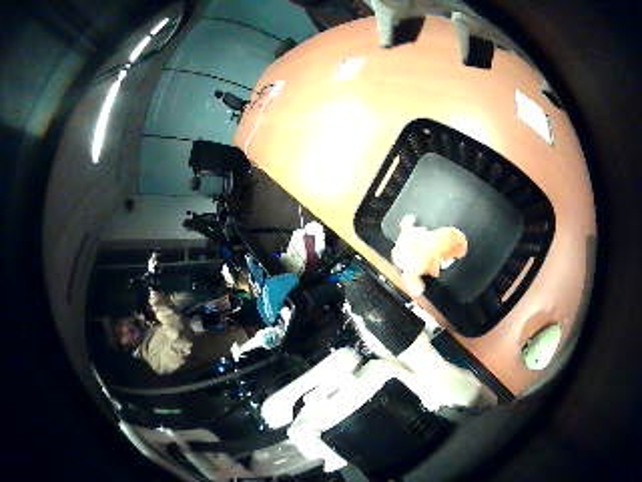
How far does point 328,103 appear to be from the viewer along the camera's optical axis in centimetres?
56.6

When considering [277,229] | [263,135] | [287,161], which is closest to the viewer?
[287,161]

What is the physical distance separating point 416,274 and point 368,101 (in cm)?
60.9

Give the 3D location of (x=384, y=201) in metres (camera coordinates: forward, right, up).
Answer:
(0.366, 0.172, 0.089)

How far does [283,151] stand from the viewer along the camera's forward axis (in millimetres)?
805

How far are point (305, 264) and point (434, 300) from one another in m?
1.089

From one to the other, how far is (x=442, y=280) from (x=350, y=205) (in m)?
0.357

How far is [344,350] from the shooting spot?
22.1 cm

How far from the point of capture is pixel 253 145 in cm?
116.9

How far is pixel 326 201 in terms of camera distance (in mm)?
580

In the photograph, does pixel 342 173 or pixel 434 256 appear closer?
pixel 434 256

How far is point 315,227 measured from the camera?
50.96 inches

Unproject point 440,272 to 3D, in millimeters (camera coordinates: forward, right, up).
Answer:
(304, 305, -89)

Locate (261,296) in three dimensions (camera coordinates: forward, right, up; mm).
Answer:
(701, -281, -302)

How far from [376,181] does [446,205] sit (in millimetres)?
195

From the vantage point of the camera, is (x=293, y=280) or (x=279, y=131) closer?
(x=293, y=280)

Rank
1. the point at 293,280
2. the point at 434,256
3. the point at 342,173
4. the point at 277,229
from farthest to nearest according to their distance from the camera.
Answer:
the point at 277,229 → the point at 293,280 → the point at 342,173 → the point at 434,256

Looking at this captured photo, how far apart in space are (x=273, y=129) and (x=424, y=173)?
1032mm

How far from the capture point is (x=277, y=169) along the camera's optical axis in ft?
2.754

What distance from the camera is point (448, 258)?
24.7cm

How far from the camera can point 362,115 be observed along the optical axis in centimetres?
45.2

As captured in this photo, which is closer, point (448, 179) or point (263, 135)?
point (448, 179)

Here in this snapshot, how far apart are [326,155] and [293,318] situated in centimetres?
67.4
